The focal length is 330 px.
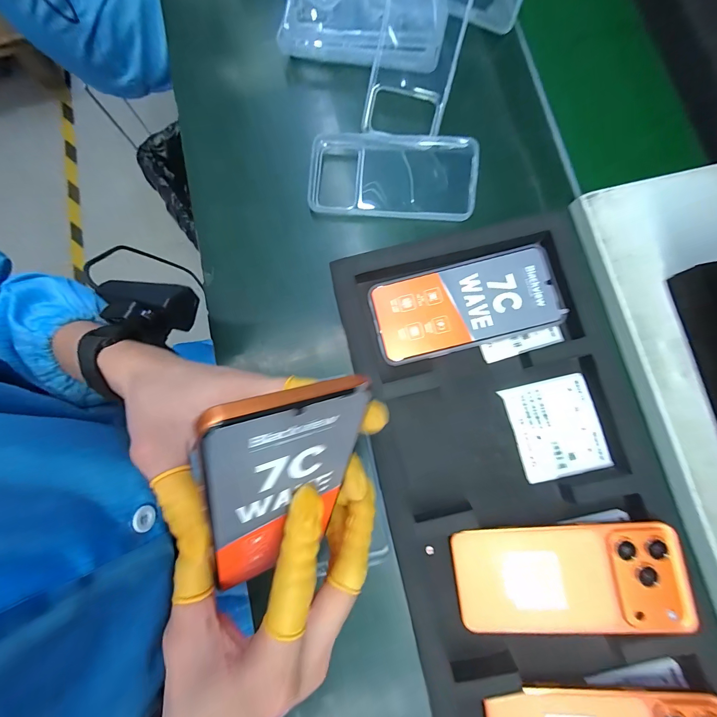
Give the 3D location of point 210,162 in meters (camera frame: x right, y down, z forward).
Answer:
(-0.159, -0.211, 0.353)

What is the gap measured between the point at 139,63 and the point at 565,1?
29.99 inches

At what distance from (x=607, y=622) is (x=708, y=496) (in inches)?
5.25

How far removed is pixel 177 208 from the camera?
1.688 ft

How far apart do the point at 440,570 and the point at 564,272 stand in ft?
0.938

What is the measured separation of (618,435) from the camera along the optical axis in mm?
276

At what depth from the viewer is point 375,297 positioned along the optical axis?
308 mm

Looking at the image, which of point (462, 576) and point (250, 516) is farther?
point (462, 576)

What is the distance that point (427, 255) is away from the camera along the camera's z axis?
302 mm

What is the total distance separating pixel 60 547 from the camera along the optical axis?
8.35 inches

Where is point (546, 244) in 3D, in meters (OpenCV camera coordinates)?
(0.172, -0.104, 0.300)

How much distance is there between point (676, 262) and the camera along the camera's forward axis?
0.316 meters

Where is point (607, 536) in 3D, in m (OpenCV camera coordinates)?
(0.194, 0.138, 0.256)

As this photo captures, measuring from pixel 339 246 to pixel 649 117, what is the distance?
1.385ft

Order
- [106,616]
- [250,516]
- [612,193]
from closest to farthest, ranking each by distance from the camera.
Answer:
[250,516]
[106,616]
[612,193]

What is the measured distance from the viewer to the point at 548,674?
10.18 inches

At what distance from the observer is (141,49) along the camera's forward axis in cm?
64.6

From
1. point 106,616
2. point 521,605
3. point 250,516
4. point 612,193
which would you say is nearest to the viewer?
point 250,516

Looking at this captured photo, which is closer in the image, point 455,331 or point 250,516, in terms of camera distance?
point 250,516

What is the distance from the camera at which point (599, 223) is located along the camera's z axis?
1.021ft

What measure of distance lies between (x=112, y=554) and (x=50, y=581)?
42 mm

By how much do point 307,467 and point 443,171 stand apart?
339mm
